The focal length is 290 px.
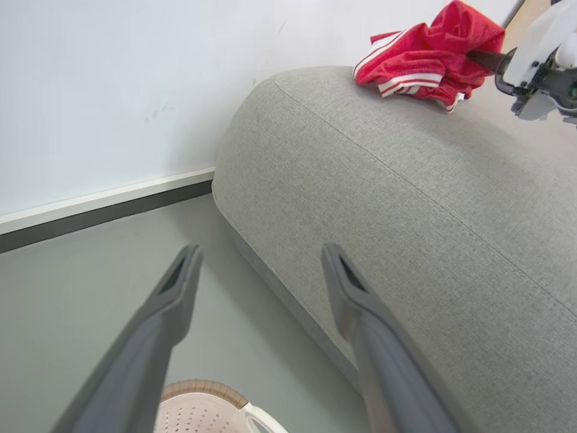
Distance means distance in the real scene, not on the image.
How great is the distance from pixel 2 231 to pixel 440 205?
1.911 ft

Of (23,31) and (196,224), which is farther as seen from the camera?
(196,224)

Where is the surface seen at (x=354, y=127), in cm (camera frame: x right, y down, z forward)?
(7.5, -10.2, 35.3)

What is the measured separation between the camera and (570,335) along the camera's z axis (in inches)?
10.07

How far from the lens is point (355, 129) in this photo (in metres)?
0.35

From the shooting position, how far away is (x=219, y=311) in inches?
19.11

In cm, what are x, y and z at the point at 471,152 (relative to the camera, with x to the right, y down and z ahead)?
(20.3, -7.1, 35.2)

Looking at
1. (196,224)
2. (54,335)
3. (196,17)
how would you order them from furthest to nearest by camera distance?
(196,224), (196,17), (54,335)

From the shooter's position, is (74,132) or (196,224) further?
(196,224)

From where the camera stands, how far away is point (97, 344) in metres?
0.38

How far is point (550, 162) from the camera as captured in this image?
0.40m

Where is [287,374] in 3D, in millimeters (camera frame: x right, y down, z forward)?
(-1, 249, 453)

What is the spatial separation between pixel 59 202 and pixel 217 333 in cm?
33.6

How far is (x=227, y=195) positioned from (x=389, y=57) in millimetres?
290

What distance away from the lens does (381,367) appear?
65mm

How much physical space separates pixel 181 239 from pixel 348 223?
0.36 metres

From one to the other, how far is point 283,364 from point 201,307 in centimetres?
16.3

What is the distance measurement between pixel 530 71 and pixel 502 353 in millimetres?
277

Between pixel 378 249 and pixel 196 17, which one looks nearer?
pixel 378 249

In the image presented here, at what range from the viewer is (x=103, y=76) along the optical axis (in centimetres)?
37.2

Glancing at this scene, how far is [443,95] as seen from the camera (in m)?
0.39

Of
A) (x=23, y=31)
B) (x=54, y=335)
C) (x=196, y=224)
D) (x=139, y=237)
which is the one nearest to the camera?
(x=23, y=31)

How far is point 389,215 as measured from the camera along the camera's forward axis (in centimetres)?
31.6
